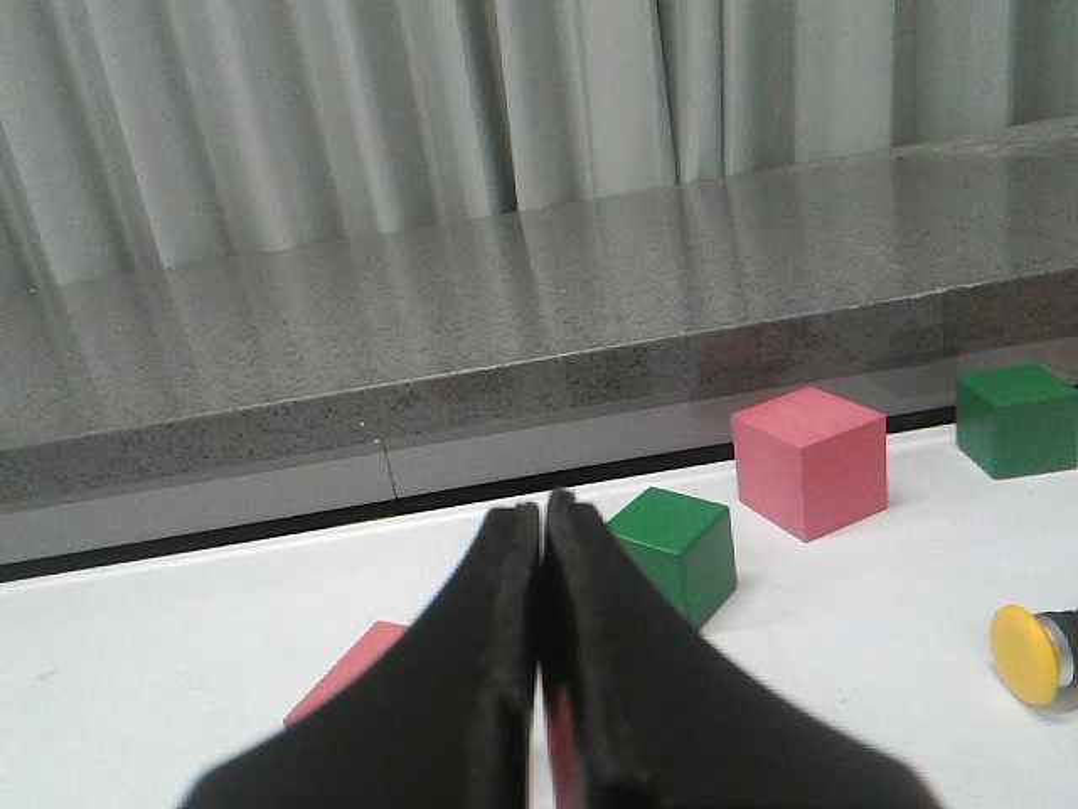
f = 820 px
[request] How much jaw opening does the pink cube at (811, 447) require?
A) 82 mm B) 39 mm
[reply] A) 82 mm
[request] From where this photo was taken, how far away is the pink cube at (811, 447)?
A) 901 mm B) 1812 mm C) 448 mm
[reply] C) 448 mm
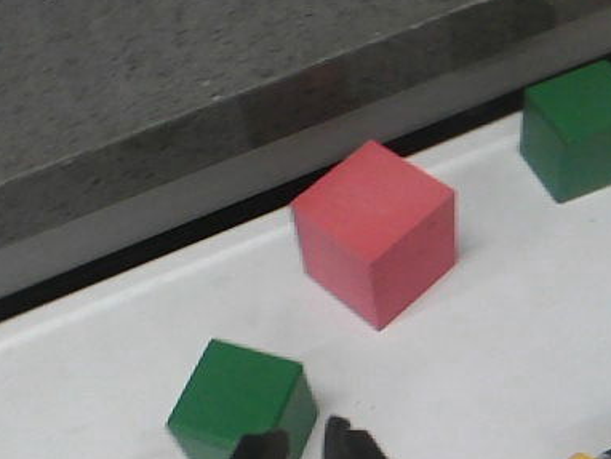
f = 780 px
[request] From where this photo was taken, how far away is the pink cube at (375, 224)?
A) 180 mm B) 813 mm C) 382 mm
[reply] C) 382 mm
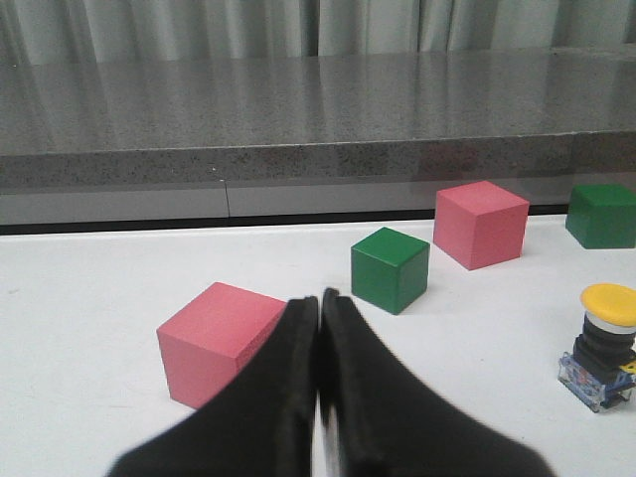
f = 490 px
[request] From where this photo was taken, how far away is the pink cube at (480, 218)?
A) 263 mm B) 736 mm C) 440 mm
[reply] C) 440 mm
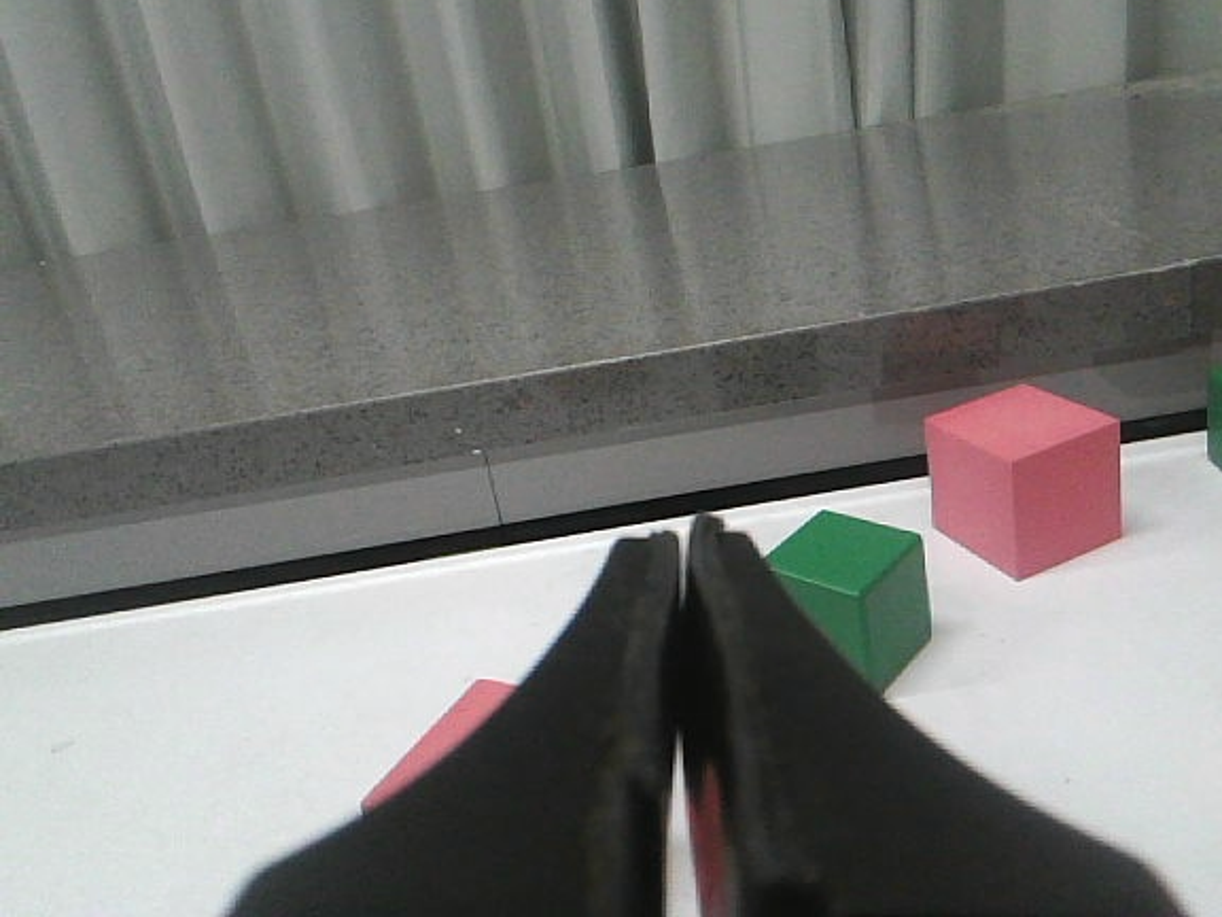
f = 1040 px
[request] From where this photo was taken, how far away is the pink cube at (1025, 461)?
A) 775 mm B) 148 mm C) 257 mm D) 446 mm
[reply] D) 446 mm
